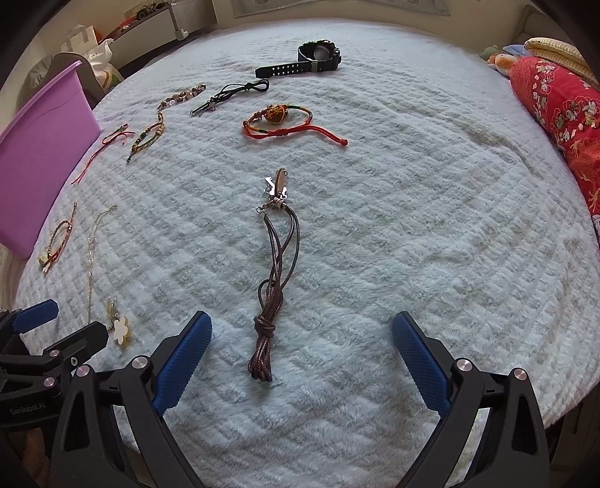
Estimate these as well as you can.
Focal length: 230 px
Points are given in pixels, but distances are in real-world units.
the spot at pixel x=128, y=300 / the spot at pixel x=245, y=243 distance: 9.7 centimeters
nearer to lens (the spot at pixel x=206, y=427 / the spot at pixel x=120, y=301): the spot at pixel x=206, y=427
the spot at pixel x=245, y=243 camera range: 13.9 centimeters
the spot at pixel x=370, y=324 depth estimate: 11.3 centimeters
